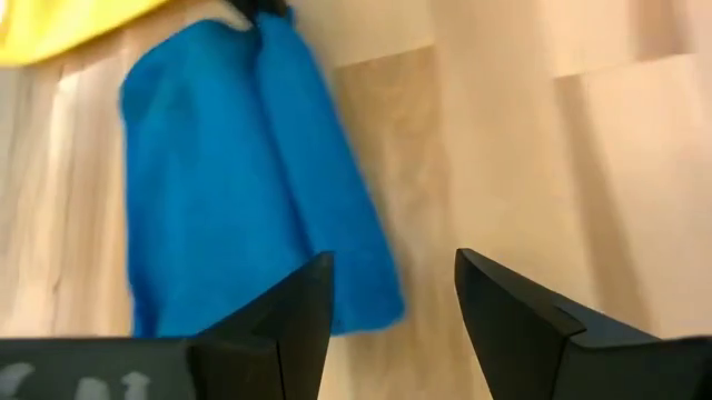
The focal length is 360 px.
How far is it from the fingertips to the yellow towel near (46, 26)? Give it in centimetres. 27.8
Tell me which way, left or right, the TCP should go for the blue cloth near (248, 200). left
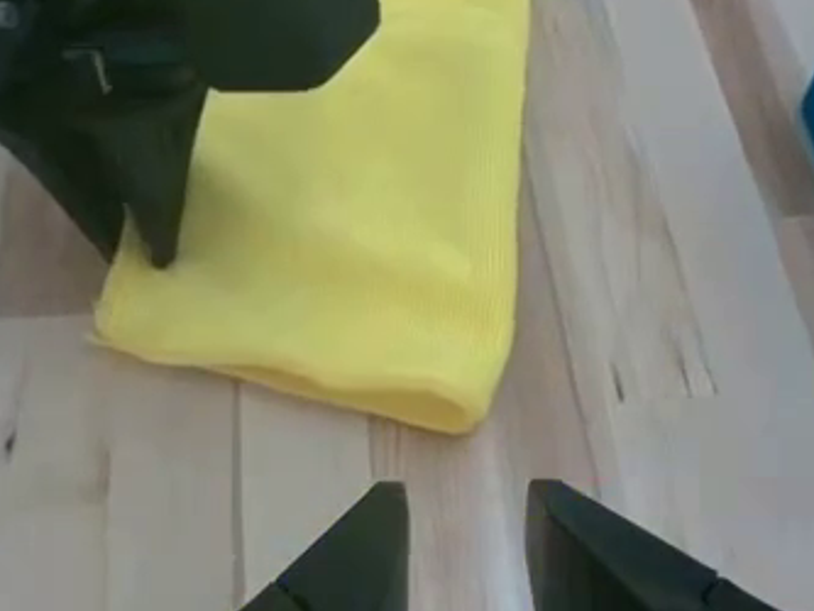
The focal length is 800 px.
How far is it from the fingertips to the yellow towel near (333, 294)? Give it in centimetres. 19.7
